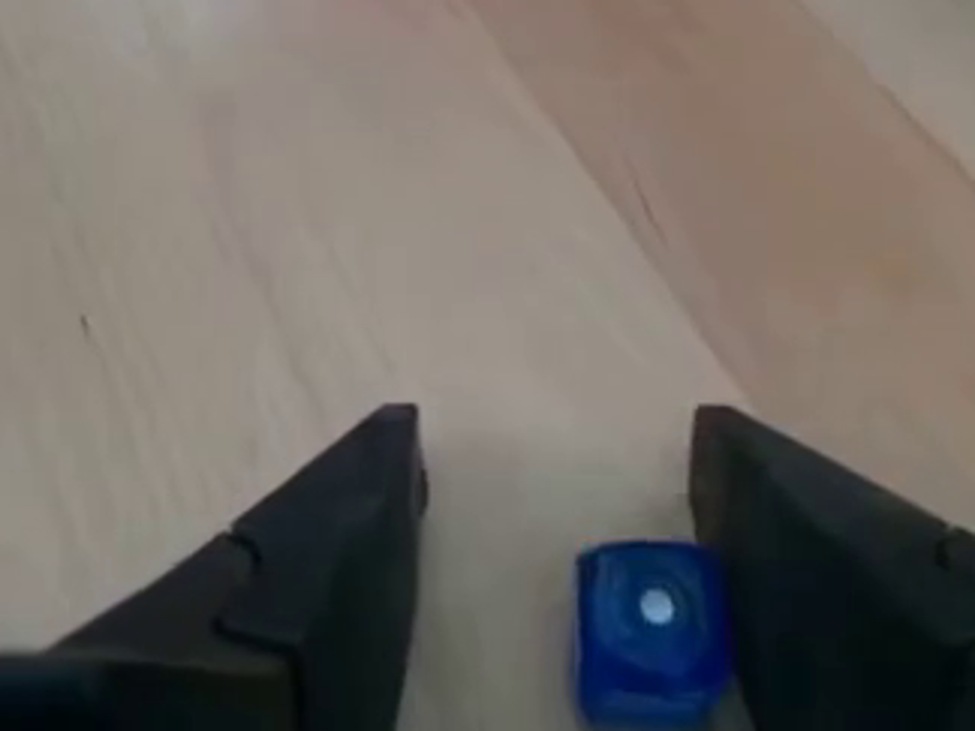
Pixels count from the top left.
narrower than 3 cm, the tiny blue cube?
yes

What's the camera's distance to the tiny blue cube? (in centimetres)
9.0 cm

